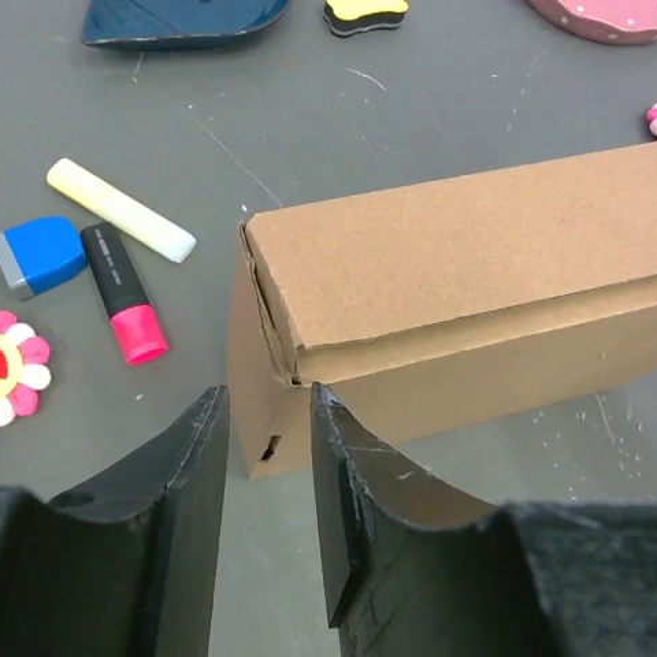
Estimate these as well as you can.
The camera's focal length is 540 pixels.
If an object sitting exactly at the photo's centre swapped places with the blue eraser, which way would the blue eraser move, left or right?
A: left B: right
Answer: B
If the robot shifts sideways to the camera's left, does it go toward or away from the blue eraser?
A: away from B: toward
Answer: B
